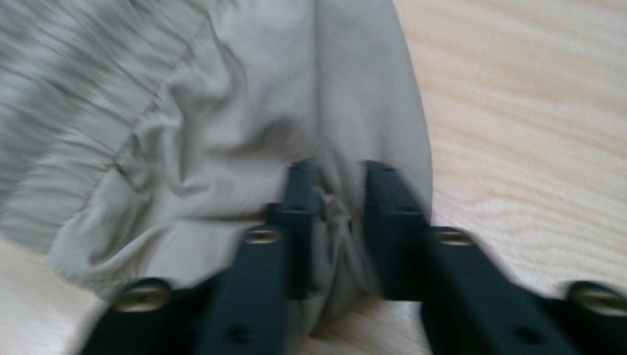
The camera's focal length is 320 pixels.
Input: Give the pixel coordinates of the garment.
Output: (x=222, y=111)
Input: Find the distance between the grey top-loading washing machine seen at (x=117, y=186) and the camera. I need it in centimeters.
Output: not in view
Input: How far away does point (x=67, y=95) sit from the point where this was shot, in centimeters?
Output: 15.7 cm
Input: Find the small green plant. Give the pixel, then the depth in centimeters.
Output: no small green plant visible
